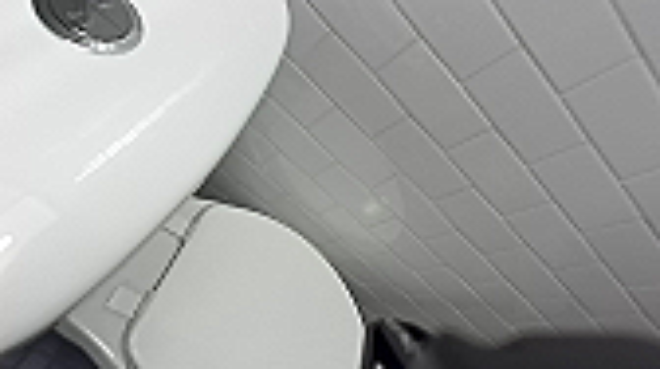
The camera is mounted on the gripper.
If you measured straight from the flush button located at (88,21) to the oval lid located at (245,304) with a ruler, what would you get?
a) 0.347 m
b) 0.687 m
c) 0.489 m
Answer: c) 0.489 m
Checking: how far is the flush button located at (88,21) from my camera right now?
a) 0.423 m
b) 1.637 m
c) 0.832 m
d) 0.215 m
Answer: d) 0.215 m
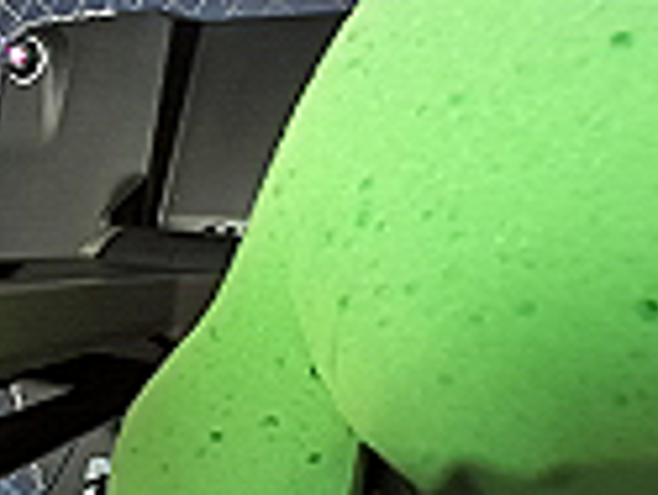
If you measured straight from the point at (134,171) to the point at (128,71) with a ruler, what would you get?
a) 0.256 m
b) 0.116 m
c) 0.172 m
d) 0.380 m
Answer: b) 0.116 m
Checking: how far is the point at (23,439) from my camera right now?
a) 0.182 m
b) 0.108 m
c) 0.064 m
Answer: a) 0.182 m
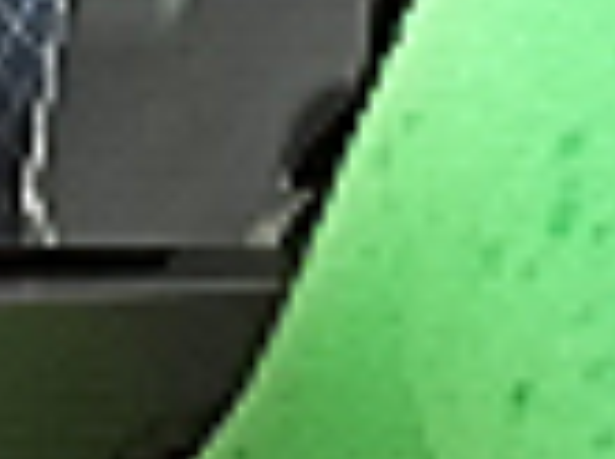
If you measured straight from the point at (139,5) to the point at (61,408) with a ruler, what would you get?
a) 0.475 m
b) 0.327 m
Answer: a) 0.475 m
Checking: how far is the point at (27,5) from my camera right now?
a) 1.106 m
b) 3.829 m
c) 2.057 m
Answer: a) 1.106 m
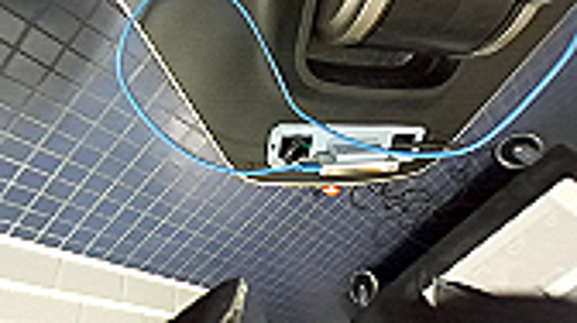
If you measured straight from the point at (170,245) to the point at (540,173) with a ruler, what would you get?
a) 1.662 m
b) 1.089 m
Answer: b) 1.089 m
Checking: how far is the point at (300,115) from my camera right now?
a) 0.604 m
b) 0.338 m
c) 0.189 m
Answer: b) 0.338 m
